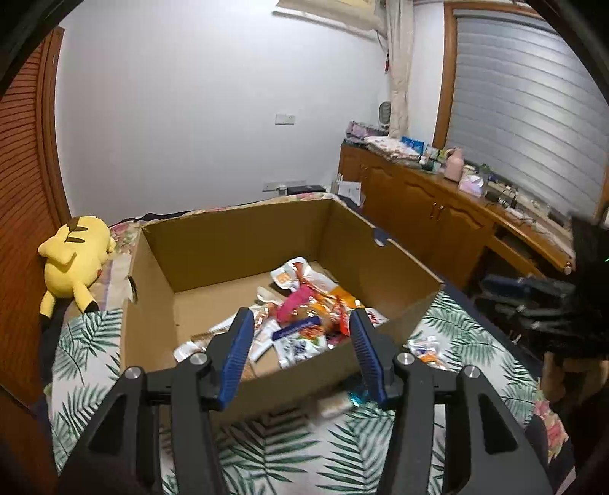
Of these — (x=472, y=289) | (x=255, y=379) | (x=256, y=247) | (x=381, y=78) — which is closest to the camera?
(x=255, y=379)

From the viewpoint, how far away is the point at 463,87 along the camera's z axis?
3.781ft

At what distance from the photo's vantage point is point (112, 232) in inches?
33.36

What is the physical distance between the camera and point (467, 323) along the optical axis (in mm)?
328

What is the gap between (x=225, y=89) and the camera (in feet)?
4.514

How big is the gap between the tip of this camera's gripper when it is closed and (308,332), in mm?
157

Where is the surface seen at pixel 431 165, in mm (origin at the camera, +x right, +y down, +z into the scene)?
(978, -662, 1489)

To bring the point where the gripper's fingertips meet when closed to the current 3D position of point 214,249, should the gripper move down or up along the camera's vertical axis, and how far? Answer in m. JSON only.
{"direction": "up", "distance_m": 0.040}

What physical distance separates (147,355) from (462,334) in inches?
17.07

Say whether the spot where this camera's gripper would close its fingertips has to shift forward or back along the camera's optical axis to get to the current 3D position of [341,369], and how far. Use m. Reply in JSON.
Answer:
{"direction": "forward", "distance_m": 0.069}

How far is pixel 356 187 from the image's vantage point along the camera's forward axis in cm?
197.1

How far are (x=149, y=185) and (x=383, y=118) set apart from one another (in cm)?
221.1

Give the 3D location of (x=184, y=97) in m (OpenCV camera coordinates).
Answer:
(-0.866, -1.141, 1.273)

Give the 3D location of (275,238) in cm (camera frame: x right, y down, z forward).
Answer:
(-4.3, -2.3, 36.9)

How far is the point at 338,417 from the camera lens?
8.21 inches

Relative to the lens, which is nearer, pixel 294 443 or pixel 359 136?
pixel 294 443

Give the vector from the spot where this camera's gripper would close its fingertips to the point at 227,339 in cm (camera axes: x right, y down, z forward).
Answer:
(-3.1, 0.1, -4.2)

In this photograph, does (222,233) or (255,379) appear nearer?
(255,379)

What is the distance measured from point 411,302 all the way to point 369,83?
2.333 meters

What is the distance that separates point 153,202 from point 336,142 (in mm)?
1734

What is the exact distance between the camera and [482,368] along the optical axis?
0.815 ft

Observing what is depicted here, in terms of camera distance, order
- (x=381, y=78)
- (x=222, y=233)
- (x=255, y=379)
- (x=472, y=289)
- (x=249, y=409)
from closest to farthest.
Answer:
(x=255, y=379) < (x=249, y=409) < (x=222, y=233) < (x=472, y=289) < (x=381, y=78)

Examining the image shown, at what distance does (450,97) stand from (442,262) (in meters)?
1.336

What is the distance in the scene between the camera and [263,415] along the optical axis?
204mm

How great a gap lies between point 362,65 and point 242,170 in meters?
1.536

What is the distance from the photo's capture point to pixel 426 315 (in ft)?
1.128

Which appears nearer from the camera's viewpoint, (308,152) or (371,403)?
(371,403)
